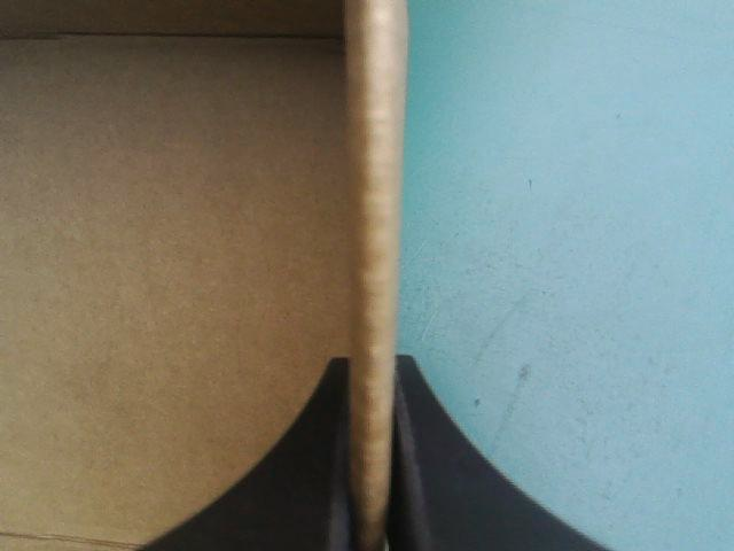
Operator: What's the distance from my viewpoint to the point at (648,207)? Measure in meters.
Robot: 0.414 m.
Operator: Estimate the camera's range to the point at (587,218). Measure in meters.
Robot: 0.418 m.
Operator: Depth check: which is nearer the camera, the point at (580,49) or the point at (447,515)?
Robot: The point at (447,515).
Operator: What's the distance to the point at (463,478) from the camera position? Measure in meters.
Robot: 0.076 m.
